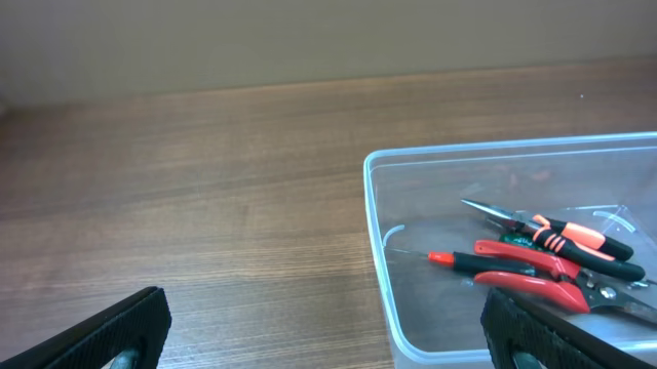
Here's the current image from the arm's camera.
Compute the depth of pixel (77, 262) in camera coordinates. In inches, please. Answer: 14.4 inches or so.
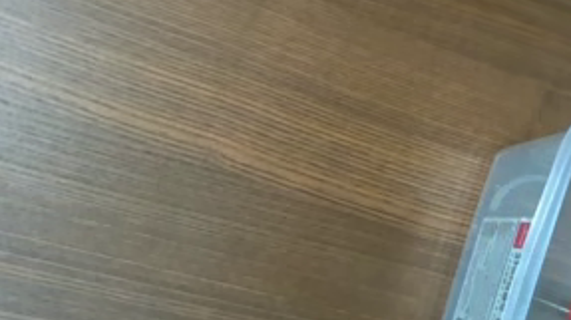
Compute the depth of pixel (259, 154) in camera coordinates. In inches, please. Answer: 13.4 inches or so.
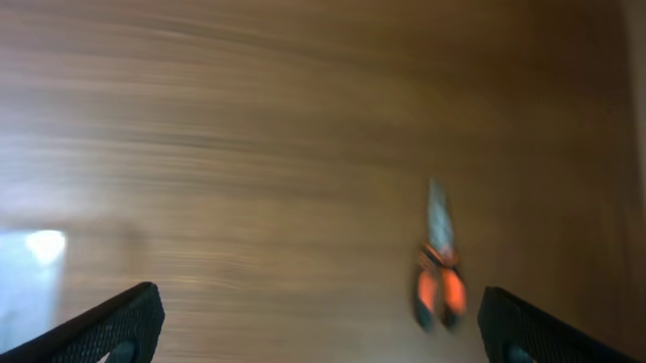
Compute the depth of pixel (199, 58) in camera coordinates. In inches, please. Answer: 14.6 inches or so.
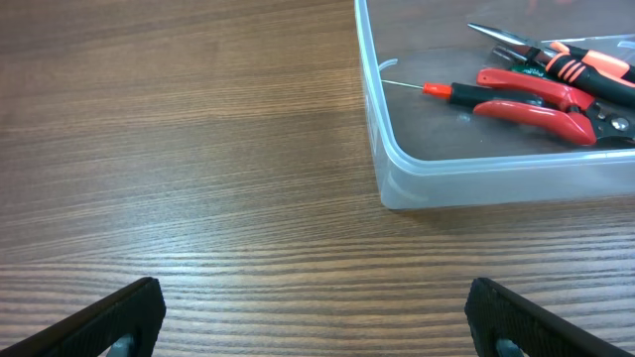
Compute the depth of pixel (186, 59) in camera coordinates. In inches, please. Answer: 13.1 inches or so.
